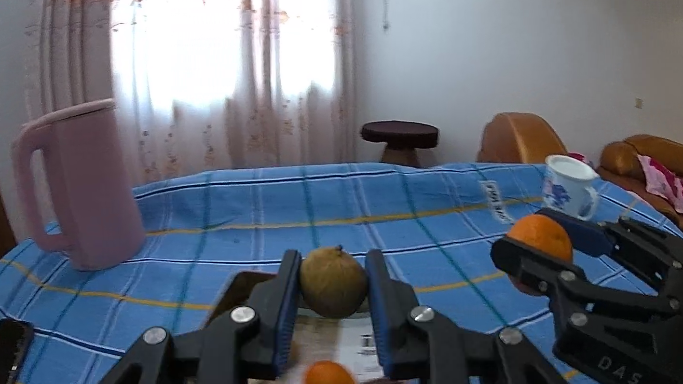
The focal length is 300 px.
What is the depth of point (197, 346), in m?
0.067
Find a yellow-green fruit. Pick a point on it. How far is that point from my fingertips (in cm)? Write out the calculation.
Where the fingertips would meet: pixel (332, 261), depth ≈ 13.1 cm
Yellow-green fruit: pixel (334, 284), depth ≈ 10.1 cm
Ahead = object depth - fingertip depth = 10.1 - 13.1 = -3.0 cm
Right of the fingertips ≈ 0.1 cm
Down from the fingertips ≈ 0.1 cm
Straight-line distance = √(ahead² + right² + down²) = √((-3.0)² + 0.1² + 0.1²) = 3.0 cm
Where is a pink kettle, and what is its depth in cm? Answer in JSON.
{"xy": [88, 188], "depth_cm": 27.3}
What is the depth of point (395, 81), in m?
2.443
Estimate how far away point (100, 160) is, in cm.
28.5
